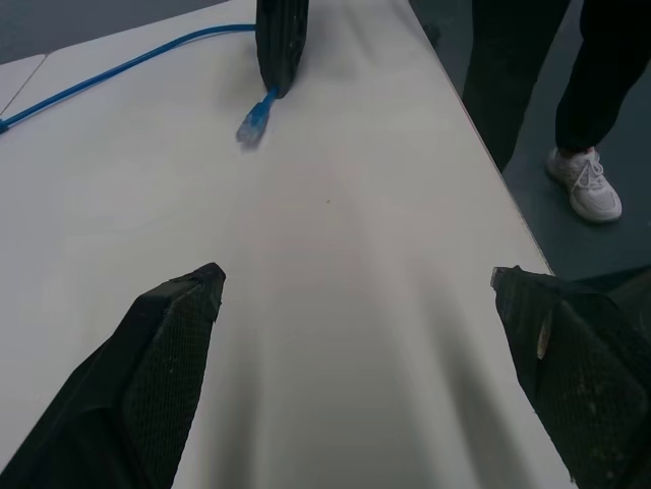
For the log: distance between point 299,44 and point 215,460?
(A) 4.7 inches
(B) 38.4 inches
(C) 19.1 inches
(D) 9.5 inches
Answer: (D)
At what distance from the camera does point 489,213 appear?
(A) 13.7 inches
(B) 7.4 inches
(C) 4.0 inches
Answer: (B)
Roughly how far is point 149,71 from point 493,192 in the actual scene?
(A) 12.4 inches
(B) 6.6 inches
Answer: (A)
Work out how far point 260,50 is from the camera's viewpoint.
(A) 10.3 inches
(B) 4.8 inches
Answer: (A)
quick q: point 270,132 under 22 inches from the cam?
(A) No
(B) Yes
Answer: (B)
